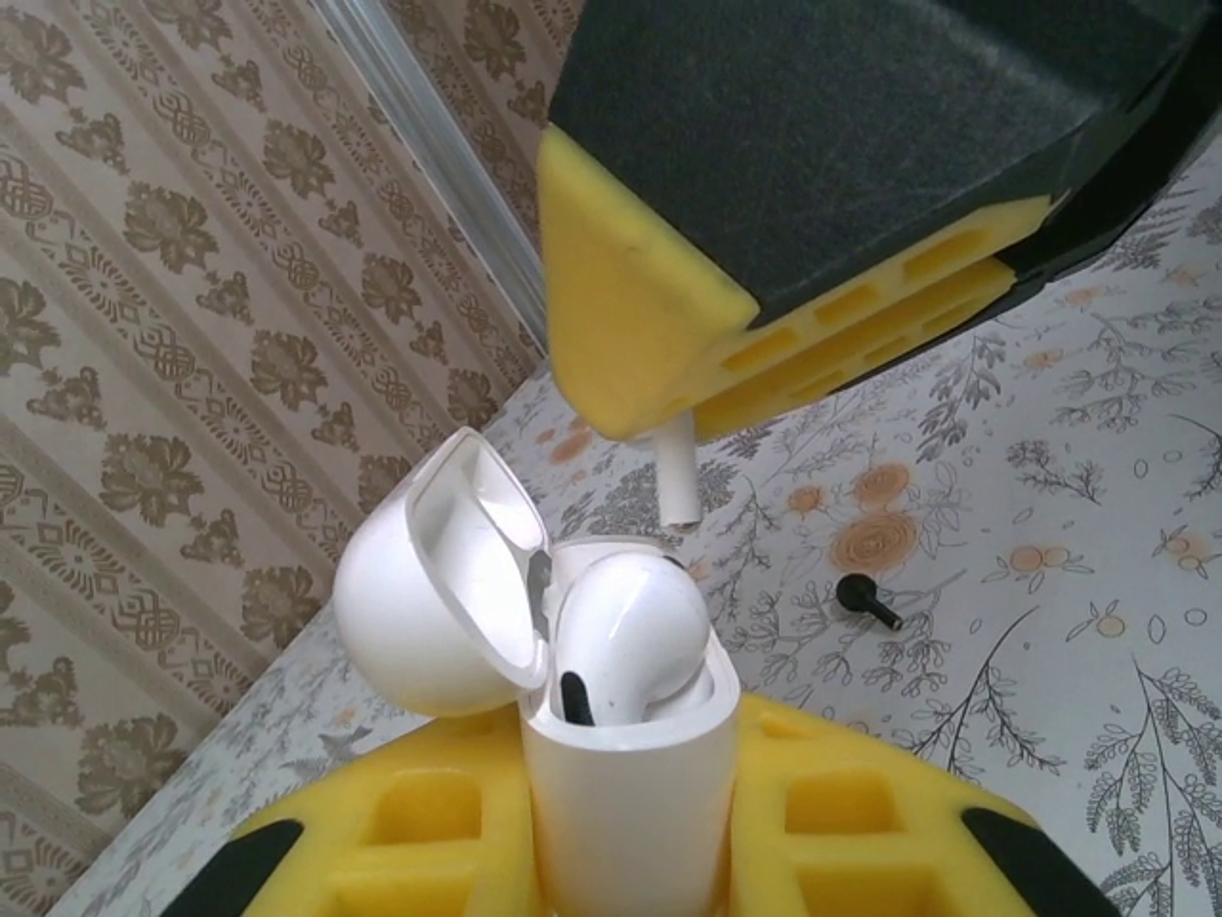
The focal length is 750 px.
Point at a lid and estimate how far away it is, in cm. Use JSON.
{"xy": [443, 654], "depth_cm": 6.2}
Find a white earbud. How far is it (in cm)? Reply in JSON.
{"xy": [631, 644], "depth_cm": 6.8}
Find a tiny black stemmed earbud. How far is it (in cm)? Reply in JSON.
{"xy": [854, 591], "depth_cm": 29.8}
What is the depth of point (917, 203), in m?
0.069
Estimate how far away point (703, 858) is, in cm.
6.8
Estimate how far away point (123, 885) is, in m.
0.425
